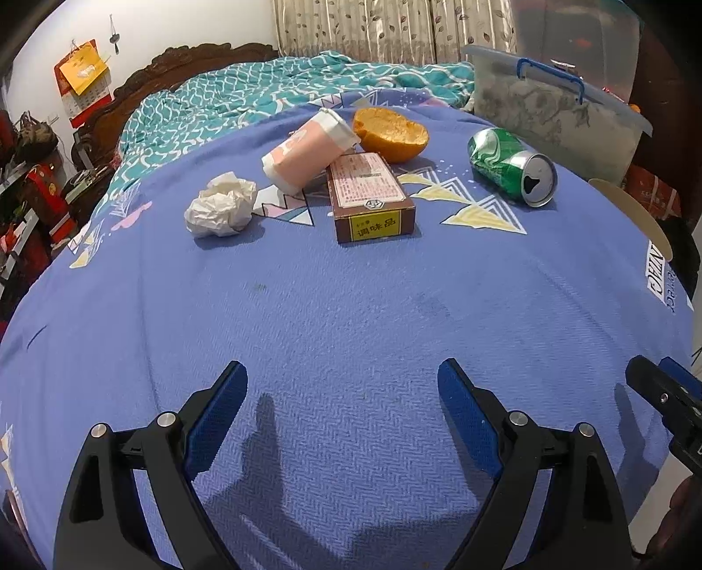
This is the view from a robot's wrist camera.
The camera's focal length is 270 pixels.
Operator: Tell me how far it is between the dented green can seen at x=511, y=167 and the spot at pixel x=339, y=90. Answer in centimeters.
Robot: Approx. 68.0 centimetres
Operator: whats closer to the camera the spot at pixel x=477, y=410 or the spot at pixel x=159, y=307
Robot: The spot at pixel x=477, y=410
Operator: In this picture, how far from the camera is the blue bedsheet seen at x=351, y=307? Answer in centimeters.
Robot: Approx. 16.0 centimetres
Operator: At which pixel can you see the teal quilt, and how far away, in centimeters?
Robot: x=263, y=97, 78.5 centimetres
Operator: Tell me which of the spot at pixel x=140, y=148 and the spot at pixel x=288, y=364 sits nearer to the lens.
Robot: The spot at pixel x=288, y=364
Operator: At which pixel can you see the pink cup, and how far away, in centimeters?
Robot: x=307, y=151, 20.3 centimetres
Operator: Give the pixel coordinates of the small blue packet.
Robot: I'd need a view that shows the small blue packet, and this one doesn't.
